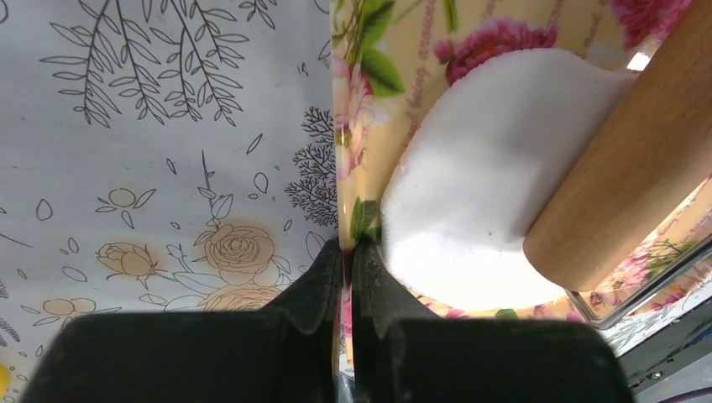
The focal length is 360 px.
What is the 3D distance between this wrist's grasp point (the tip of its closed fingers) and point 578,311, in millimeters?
144

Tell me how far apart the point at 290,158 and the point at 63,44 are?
6.3cm

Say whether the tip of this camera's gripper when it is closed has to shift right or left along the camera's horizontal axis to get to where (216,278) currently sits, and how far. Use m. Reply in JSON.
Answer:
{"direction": "left", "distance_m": 0.056}

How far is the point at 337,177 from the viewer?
11.4 centimetres

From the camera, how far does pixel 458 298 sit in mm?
166

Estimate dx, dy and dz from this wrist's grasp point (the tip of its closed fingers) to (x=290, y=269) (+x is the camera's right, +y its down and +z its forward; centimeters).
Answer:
(-2.6, 0.8, 0.5)

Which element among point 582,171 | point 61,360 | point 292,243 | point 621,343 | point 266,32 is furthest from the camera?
point 621,343

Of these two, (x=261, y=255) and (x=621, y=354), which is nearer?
(x=261, y=255)

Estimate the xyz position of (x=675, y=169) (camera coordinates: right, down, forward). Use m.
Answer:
(0.091, -0.010, 0.102)

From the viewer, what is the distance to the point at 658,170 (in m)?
0.103

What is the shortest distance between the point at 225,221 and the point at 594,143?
12.8 centimetres

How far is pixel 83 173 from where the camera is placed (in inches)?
4.22

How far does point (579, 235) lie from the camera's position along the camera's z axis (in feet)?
0.404

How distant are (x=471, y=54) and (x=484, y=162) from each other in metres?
0.037

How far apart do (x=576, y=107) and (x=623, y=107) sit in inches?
0.55

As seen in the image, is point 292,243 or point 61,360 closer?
point 61,360

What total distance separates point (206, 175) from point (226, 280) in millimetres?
53

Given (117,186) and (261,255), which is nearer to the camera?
(117,186)

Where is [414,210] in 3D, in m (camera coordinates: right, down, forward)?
(0.021, 0.002, 0.136)

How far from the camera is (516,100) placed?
0.116 meters

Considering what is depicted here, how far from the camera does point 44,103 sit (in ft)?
0.305

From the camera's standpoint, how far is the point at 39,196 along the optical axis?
4.30 inches

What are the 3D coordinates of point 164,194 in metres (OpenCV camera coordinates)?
(-0.063, -0.004, 0.118)

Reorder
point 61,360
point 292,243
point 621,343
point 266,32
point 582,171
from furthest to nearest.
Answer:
point 621,343 > point 292,243 > point 582,171 > point 266,32 > point 61,360

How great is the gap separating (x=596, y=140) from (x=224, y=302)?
6.16 inches

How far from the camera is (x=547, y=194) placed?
13.4 cm

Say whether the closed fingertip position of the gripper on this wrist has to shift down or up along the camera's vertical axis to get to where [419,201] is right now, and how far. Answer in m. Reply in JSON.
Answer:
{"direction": "up", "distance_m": 0.020}
